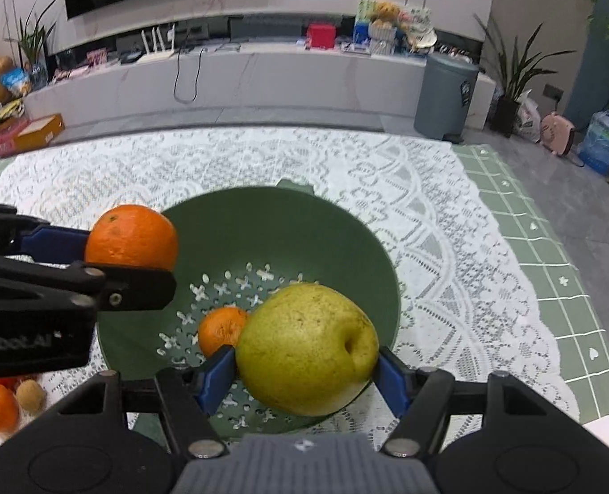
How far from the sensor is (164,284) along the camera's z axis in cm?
13.7

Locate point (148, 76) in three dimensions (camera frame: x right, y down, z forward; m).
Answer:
(-0.814, -0.913, 1.463)

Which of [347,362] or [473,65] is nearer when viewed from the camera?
[347,362]

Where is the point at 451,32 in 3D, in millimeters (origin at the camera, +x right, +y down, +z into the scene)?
(816, -1230, 1466)

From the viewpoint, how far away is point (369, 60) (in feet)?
4.669

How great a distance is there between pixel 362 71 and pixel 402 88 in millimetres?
221

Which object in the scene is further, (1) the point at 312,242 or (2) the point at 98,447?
(1) the point at 312,242

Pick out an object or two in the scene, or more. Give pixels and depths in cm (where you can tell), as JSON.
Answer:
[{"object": "brownish fruit", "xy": [31, 393], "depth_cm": 18.7}, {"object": "white lace tablecloth", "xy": [229, 160]}, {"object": "yellow-green pear", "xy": [307, 347], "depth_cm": 11.1}]

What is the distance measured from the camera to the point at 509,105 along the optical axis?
1514 millimetres

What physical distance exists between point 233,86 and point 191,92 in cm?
22.9

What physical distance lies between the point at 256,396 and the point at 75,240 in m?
0.115

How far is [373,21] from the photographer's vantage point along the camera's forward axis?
56.94 inches

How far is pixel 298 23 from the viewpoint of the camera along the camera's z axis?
154.6cm

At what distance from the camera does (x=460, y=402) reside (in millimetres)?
77

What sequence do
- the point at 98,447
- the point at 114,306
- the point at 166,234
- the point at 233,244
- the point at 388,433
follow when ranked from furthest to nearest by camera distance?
the point at 233,244 → the point at 388,433 → the point at 166,234 → the point at 114,306 → the point at 98,447

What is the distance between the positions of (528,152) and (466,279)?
1.727 m

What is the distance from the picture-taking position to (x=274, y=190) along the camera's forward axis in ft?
0.884

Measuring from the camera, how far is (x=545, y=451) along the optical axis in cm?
4.4
